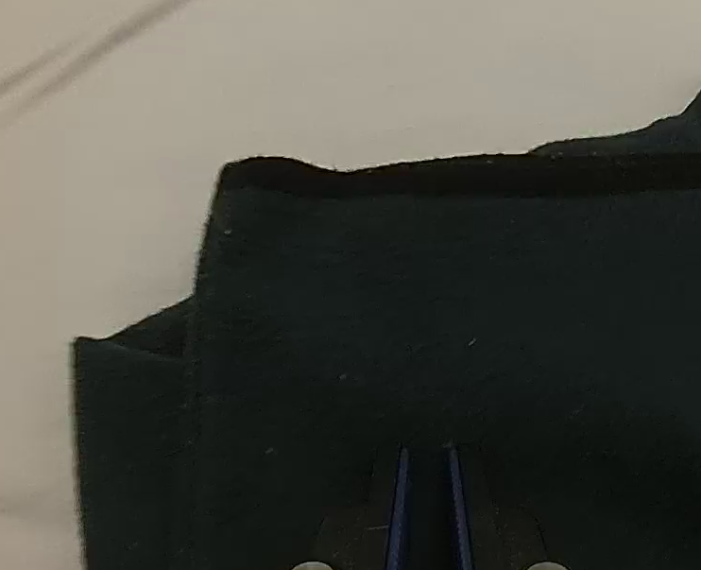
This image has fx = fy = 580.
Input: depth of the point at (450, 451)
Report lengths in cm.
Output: 11.6
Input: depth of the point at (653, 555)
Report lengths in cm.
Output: 9.9
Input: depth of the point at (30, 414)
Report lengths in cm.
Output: 17.1
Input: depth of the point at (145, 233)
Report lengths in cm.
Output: 20.8
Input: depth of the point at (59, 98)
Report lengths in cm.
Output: 29.2
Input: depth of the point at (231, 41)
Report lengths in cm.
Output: 28.4
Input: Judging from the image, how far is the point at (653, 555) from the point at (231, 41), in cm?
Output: 28.8
